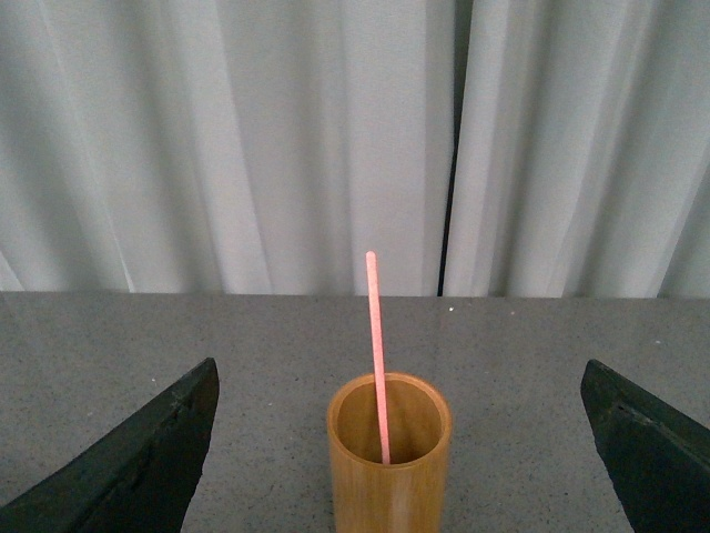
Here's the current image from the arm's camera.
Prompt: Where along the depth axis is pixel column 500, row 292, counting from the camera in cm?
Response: 67.2

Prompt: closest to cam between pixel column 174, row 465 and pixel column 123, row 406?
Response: pixel column 174, row 465

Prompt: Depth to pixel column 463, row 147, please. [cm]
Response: 53.6

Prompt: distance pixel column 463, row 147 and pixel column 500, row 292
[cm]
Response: 24.6

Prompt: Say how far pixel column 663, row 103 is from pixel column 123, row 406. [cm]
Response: 70.2

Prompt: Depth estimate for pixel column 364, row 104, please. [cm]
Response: 50.4

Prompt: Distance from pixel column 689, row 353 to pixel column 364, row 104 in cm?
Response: 48.7

